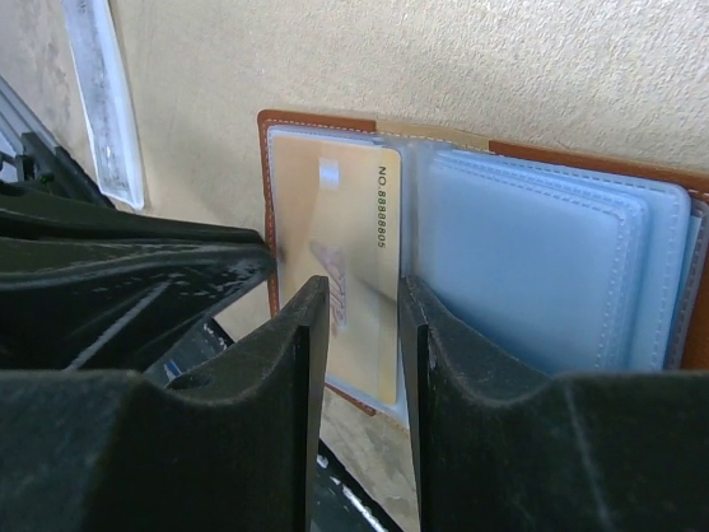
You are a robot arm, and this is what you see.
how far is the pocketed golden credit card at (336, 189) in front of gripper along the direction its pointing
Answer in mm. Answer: 28
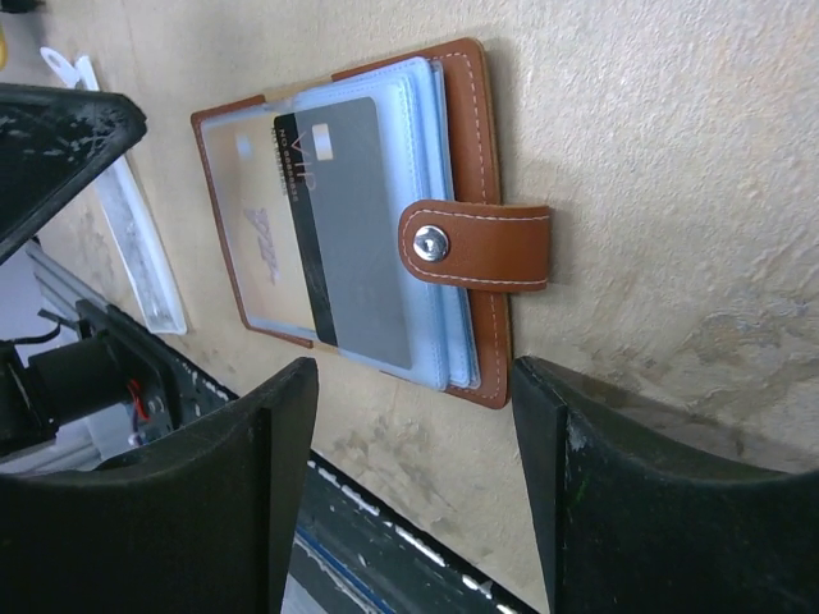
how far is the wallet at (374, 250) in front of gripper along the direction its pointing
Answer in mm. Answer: 35
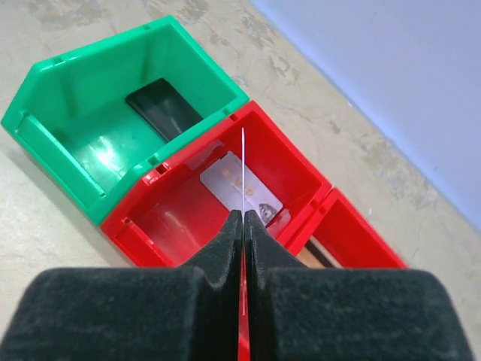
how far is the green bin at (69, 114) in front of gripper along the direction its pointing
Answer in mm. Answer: 150
